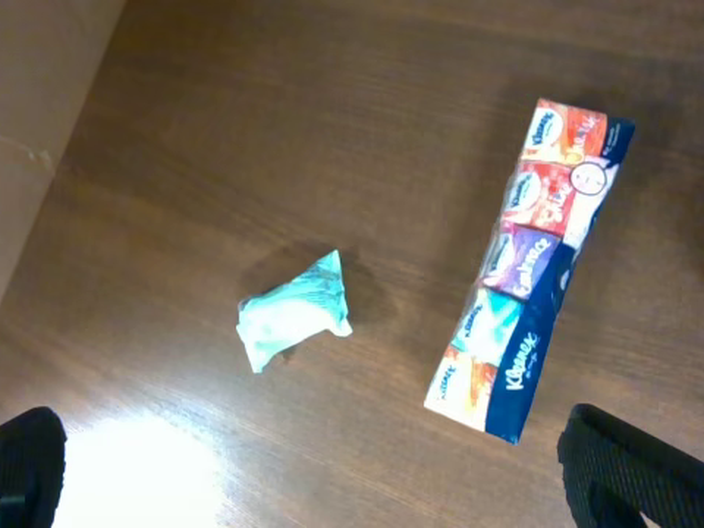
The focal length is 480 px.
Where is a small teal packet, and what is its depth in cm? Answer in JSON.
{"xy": [302, 308], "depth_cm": 43.0}
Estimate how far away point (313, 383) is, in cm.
45.9
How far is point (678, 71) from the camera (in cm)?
40.8
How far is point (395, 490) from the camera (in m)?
0.421
